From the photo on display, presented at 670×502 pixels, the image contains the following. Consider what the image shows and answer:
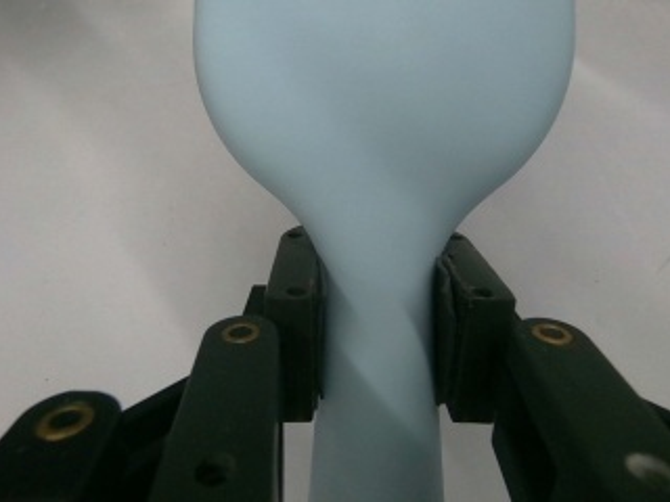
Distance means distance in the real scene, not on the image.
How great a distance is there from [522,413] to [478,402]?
13 millimetres

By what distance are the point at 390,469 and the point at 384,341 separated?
23 millimetres

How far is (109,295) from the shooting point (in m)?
0.17

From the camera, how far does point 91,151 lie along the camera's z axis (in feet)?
0.63

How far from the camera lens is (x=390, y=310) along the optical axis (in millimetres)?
88

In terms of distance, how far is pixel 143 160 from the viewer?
0.615 feet

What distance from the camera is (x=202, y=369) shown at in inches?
2.50

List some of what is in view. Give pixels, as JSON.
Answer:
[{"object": "brush", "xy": [384, 116]}]

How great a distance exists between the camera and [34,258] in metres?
0.17

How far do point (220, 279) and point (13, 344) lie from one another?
78 millimetres

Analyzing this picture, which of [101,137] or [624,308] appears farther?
[101,137]

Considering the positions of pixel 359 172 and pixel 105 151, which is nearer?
pixel 359 172

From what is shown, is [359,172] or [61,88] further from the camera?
[61,88]

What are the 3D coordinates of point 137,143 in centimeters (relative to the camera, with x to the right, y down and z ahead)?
(-8.3, -4.5, 19.1)

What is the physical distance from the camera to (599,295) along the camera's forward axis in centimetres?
15.0

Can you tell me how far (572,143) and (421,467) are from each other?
0.14 m

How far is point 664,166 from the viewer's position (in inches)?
6.52

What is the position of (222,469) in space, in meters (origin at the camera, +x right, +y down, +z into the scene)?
(-0.012, 0.023, 0.048)
